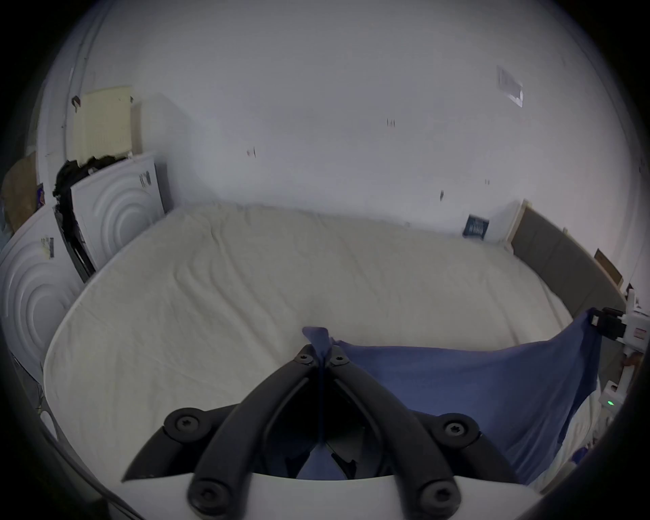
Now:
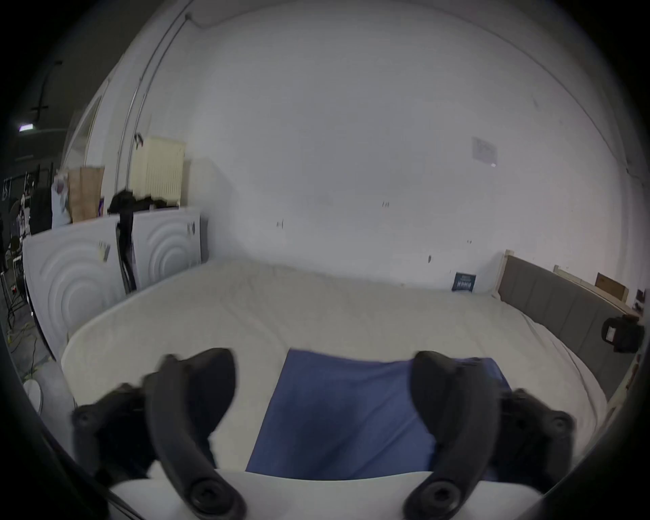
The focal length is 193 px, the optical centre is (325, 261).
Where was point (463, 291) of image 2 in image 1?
[475, 237]
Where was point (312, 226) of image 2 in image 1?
[294, 152]
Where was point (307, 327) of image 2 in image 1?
[293, 304]
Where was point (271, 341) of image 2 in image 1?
[241, 338]
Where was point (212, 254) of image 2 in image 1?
[176, 201]
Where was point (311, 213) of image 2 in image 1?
[291, 135]
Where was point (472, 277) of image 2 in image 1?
[485, 223]
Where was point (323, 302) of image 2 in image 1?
[312, 255]
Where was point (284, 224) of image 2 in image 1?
[257, 153]
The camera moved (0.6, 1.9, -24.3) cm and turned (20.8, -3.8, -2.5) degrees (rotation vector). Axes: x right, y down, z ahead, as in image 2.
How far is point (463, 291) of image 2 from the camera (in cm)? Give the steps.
In image 1: (475, 237)
Lens distortion: too large to triangulate
Depth by eye ~ 107.9 cm
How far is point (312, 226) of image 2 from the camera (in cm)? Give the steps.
In image 1: (294, 152)
Lens distortion: too large to triangulate
Depth by eye ~ 118.6 cm
